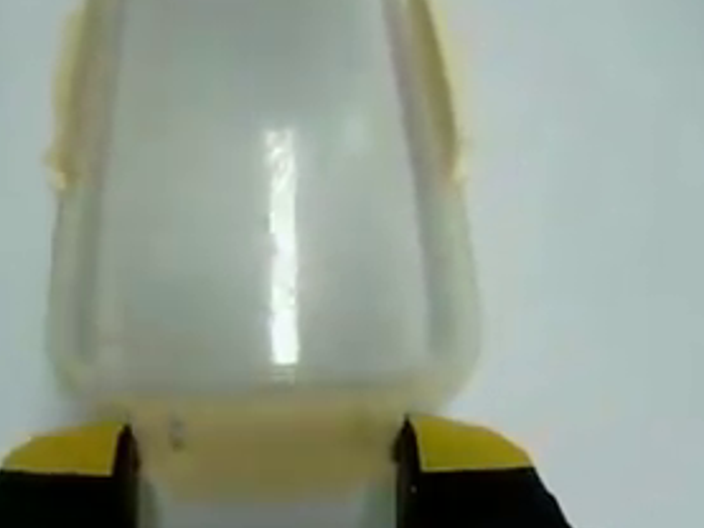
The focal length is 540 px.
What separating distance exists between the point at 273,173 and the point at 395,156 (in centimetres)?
3.7

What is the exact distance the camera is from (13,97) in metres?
0.143

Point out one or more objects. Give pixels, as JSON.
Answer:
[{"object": "clear plastic food container", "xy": [265, 153]}]

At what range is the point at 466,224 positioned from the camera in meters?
0.153

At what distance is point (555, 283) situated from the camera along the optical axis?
0.506 feet

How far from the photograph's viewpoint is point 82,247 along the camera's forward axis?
13.3 cm

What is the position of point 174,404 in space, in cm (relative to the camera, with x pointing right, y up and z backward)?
(-4.0, -3.4, -11.7)

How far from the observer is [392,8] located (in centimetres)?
16.9

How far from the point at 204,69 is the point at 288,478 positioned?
0.119 m

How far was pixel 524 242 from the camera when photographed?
0.156m

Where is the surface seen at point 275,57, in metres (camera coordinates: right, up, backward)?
(-0.023, 0.064, -0.157)

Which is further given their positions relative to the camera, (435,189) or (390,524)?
(435,189)

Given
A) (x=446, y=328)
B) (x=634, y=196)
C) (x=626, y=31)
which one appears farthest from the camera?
(x=626, y=31)

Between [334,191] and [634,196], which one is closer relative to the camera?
[334,191]

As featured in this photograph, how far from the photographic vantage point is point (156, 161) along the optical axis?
0.449ft

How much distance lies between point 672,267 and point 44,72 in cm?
22.2

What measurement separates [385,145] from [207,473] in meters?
0.102

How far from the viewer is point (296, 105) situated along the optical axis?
152 millimetres
